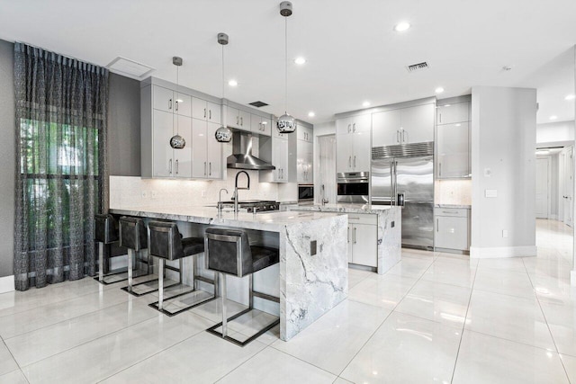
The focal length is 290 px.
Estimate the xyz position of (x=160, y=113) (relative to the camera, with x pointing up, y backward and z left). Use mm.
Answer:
(1216, -4465, 1977)

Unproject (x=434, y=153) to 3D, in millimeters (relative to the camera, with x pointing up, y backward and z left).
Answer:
(730, -5422, -2757)

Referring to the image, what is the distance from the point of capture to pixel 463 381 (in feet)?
5.73

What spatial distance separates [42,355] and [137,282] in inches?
61.6

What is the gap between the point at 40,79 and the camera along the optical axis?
347cm

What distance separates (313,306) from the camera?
2.53 m

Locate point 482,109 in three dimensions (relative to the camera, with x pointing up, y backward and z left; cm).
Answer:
(141, -491, -333)

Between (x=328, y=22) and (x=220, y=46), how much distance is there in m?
1.34

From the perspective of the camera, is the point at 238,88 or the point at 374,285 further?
the point at 238,88

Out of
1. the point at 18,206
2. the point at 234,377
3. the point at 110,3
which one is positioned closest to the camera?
the point at 234,377

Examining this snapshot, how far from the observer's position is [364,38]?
3260mm

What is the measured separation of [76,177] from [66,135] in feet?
1.78

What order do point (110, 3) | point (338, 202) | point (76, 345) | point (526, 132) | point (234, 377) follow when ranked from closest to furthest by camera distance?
point (234, 377)
point (76, 345)
point (110, 3)
point (526, 132)
point (338, 202)

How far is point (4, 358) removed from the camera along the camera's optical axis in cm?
200

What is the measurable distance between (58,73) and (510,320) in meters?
5.62

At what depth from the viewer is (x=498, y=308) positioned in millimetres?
2828

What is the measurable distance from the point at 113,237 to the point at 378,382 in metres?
3.41

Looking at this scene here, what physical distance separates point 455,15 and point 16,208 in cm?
517

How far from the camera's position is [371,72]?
423cm

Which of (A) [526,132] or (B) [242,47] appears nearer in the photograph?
(B) [242,47]

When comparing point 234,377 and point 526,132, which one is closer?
point 234,377

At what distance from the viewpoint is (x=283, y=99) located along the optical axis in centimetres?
555

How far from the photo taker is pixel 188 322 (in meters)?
2.54
